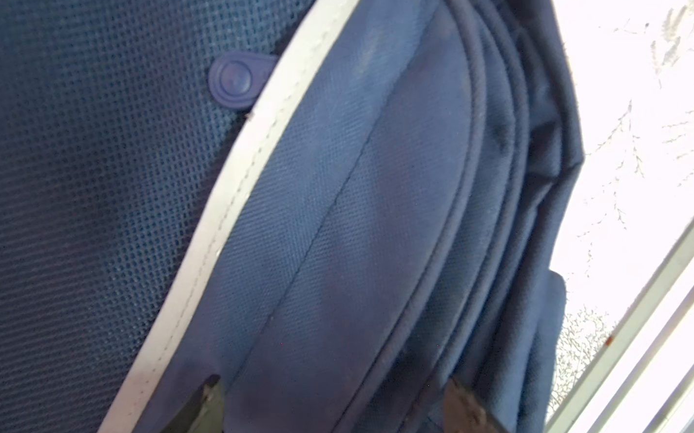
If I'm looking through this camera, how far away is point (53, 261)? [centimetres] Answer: 9cm
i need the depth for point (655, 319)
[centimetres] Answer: 19cm
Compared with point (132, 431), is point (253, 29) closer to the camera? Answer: Yes
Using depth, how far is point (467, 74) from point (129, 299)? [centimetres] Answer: 11cm
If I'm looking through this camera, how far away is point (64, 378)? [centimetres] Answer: 9cm
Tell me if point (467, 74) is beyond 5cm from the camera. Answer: Yes
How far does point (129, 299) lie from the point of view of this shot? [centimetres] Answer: 9cm
